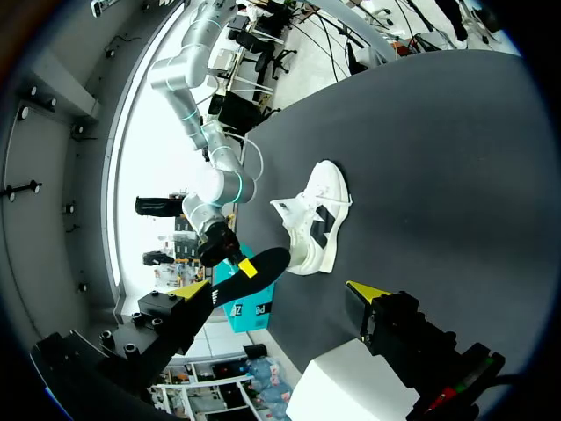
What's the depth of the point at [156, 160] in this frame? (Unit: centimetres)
Roughly 268.9 cm.
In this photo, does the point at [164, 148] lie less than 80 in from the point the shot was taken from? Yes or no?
no
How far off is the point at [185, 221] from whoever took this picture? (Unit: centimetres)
Depth: 273.2 cm.
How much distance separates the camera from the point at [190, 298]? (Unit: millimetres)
Around 81 mm.
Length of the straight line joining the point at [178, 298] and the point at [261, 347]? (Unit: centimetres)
My estimate is 303.2 cm.
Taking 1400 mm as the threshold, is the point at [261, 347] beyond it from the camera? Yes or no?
yes
